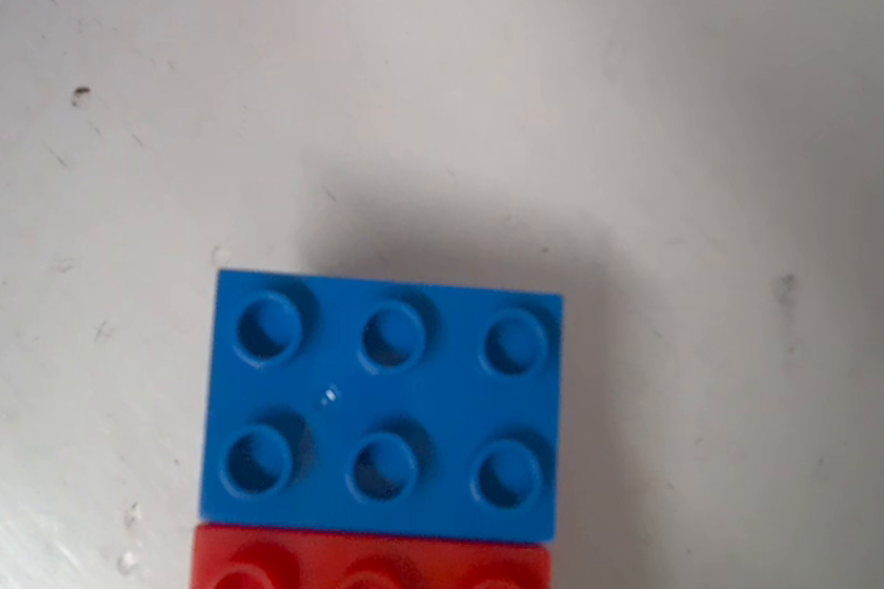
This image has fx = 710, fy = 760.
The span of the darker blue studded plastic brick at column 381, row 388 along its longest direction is 42 millimeters.
